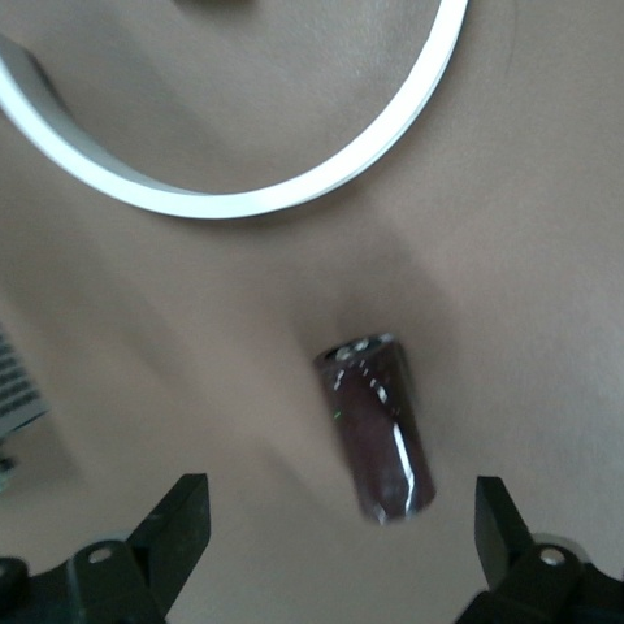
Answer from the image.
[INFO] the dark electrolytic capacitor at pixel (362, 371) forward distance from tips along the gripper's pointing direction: 0.01 m
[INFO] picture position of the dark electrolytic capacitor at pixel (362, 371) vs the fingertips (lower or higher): higher
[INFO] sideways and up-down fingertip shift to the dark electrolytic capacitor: 0.01 m right / 0.04 m up
